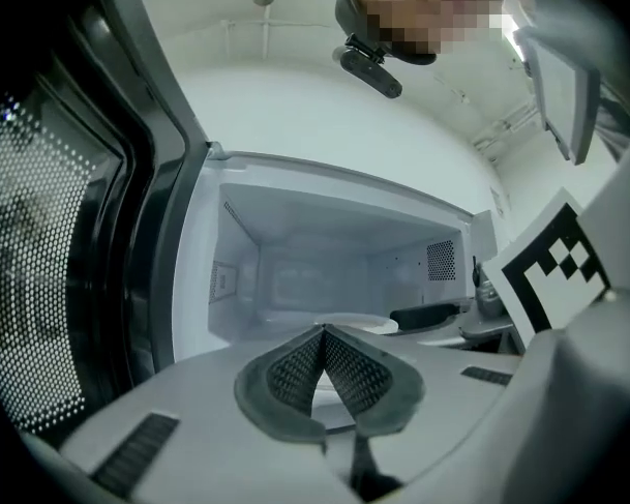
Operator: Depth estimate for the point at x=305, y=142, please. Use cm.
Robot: 75.1 centimetres.
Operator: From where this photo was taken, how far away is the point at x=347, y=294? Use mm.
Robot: 393 millimetres.
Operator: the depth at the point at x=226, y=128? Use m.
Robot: 0.674 metres.
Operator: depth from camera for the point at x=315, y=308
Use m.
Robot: 0.379 metres.
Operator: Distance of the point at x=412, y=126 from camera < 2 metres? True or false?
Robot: True.
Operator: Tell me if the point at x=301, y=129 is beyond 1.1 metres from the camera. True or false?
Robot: False.
